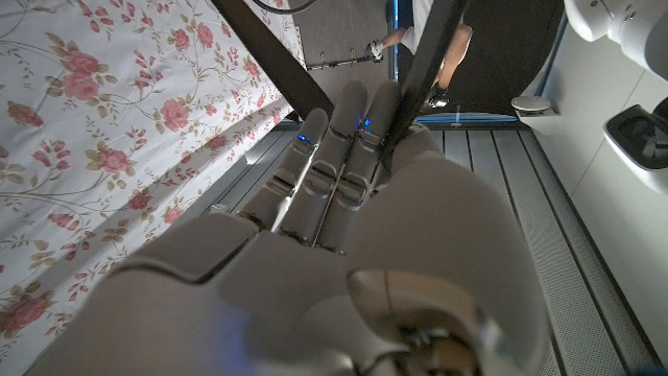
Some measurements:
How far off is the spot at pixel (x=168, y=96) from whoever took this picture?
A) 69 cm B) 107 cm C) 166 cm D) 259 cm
A
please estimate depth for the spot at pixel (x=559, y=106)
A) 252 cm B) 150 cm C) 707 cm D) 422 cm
B
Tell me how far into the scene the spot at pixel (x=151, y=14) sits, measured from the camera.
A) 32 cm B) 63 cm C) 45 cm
B
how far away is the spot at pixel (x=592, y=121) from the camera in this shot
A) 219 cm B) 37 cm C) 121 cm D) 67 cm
C
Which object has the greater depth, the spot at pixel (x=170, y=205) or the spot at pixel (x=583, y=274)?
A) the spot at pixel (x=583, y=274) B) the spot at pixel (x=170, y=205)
A
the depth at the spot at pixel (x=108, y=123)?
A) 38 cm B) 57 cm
B
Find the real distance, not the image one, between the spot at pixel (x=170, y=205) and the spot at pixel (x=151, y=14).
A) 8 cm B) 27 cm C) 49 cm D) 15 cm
C
